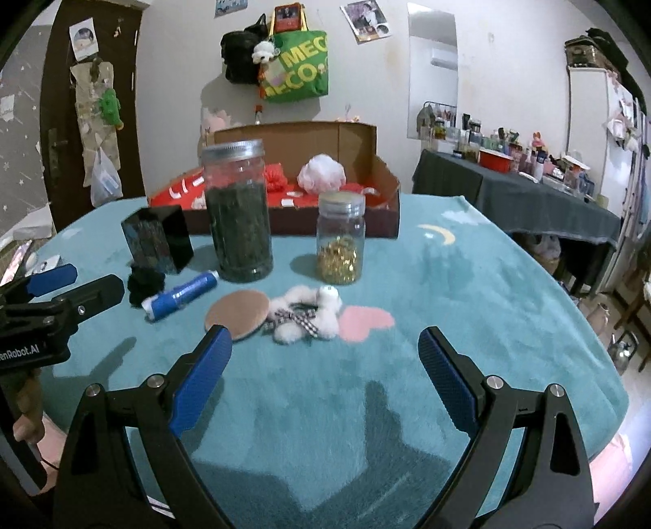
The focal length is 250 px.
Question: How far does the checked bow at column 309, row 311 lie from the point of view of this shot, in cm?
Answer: 17.7cm or so.

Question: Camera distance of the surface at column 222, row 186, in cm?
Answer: It's about 18.4cm away.

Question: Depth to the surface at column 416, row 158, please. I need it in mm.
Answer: The camera is 1263mm from the surface at column 416, row 158.

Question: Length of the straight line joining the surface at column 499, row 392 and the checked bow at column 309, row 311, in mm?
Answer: 136mm

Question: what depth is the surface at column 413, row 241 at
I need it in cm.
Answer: Estimated at 30.8cm.

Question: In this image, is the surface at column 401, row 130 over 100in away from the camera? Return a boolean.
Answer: False

